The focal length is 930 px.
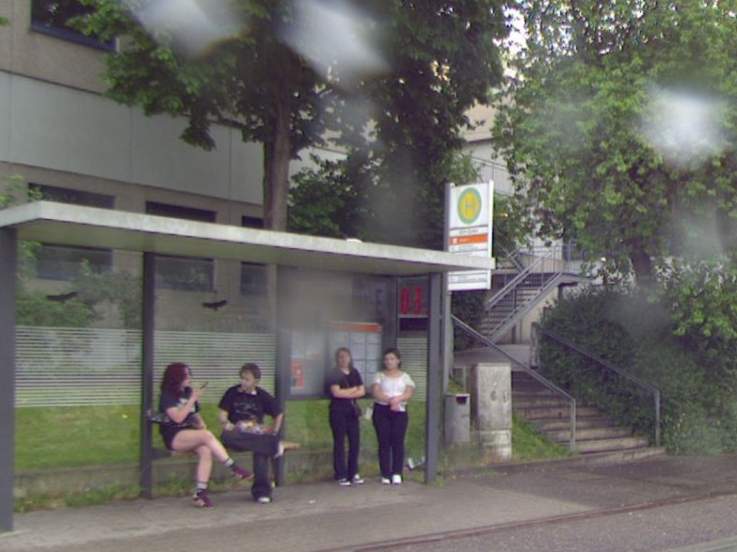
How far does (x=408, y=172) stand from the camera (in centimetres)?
2057

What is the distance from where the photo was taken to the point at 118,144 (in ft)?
69.8

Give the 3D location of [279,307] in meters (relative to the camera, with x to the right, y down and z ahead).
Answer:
(-0.93, 0.35, 10.56)

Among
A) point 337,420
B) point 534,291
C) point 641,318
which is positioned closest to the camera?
point 337,420

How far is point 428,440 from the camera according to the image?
10.7 meters

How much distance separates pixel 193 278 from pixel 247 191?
91.9 inches

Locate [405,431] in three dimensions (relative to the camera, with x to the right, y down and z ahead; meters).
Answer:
(0.51, 2.04, 12.84)

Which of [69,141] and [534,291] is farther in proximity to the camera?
[534,291]

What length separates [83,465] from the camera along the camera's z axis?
9691mm

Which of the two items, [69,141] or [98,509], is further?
[69,141]

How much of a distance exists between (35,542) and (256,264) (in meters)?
3.75

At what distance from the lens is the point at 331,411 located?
1059 cm

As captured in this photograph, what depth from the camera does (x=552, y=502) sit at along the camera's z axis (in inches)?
374

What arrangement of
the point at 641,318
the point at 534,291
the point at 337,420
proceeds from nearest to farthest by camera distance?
the point at 337,420 → the point at 641,318 → the point at 534,291

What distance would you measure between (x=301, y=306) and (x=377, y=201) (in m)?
10.6

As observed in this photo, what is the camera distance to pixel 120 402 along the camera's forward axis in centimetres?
956

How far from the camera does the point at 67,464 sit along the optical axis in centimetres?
984

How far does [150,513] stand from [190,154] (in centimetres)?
1455

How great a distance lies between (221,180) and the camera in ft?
75.1

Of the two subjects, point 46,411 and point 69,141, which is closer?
point 46,411

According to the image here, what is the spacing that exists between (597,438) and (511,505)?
4690 millimetres

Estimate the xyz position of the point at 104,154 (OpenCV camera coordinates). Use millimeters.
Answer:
(-5294, -2345, 21057)

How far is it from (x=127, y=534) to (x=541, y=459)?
6.13 meters
